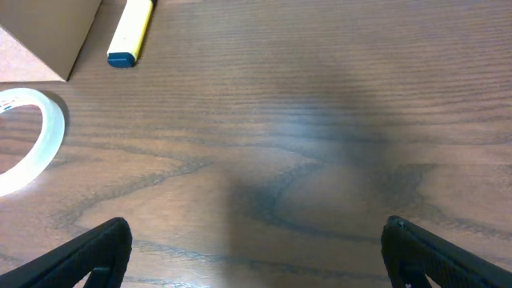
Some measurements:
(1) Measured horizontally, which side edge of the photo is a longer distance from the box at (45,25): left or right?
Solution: Right.
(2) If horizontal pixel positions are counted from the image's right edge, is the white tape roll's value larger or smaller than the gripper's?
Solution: Larger.
